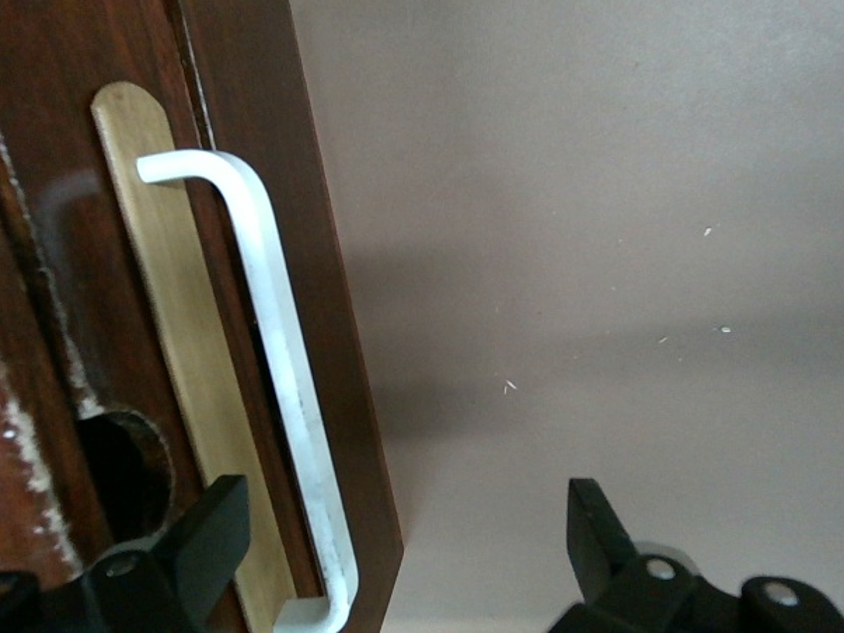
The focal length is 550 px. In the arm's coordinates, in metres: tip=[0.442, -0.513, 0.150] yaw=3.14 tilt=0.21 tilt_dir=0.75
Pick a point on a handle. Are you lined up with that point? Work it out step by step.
Handle: at (276, 367)
Where the gripper would land: (464, 348)
Error right in the picture: about -0.038 m
Error up in the picture: about 0.043 m, ignoring height (the point only appears below the landing spot because of the viewpoint)
Picture right, in the arm's axes = (cos(yaw), sin(yaw)) = (cos(3.14), sin(3.14)) = (-1.000, 0.002)
Picture up, in the arm's axes = (-sin(yaw), cos(yaw)) = (-0.002, -1.000)
Move = error right * picture right + error up * picture up = -0.038 * (-1.000, 0.002) + 0.043 * (-0.002, -1.000) = (0.038, -0.043) m
Goal = tip + move = (0.442, -0.513) + (0.038, -0.043) = (0.480, -0.556) m
Distance to move = sqrt(0.038^2 + (-0.043)^2) = 0.057 m
Lined up (within 0.02 m)? 0.057 >= 0.02, so no
